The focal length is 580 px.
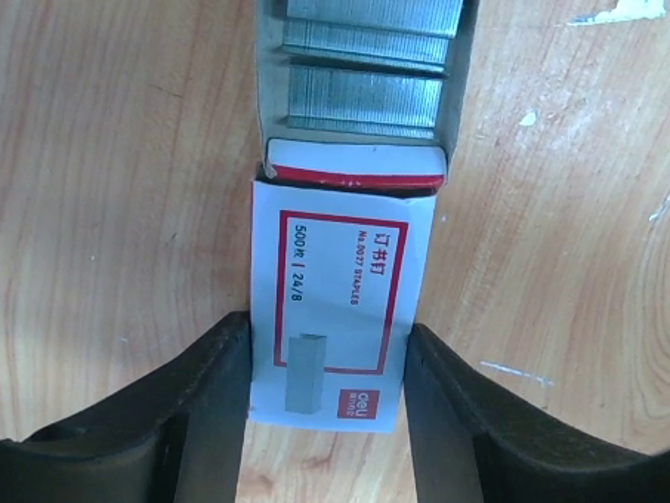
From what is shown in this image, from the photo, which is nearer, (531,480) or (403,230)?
(531,480)

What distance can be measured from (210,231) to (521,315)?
81mm

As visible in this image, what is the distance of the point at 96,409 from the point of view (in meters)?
0.084

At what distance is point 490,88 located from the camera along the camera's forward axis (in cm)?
12.0

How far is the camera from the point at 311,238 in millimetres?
123

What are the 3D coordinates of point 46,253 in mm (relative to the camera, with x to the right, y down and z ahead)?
(-71, 1, 141)

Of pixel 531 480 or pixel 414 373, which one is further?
pixel 414 373

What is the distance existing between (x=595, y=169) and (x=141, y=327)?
118 mm

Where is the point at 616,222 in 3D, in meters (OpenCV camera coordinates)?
(0.066, -0.007, 0.135)

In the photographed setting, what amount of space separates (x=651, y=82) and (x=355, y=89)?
2.43 inches

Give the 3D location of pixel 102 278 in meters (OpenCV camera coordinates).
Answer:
(-0.058, 0.007, 0.144)

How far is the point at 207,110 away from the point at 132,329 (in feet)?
0.211

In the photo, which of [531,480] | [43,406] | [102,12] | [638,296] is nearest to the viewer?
[531,480]

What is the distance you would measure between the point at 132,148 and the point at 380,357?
0.243ft

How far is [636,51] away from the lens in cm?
11.6

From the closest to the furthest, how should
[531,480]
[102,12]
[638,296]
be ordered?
[531,480] < [102,12] < [638,296]

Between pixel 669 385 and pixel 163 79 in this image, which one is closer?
pixel 163 79

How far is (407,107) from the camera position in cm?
11.5

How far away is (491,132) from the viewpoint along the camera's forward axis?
0.409 feet

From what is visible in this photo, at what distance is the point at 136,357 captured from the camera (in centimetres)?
15.7

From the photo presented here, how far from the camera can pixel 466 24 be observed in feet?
0.349

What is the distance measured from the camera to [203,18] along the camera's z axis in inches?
4.47
